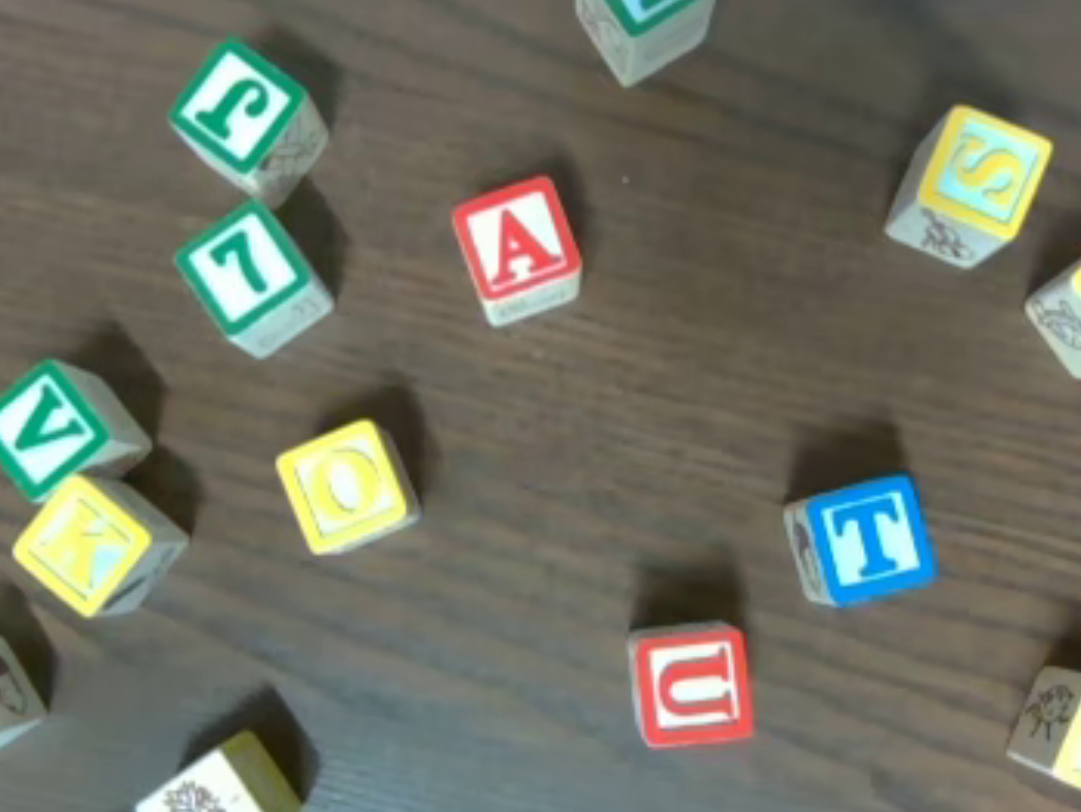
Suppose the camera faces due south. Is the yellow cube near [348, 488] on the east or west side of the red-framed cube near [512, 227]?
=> east
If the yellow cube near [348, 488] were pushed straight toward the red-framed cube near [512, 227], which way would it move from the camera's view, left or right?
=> right
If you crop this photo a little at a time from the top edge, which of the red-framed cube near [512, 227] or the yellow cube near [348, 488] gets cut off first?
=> the red-framed cube
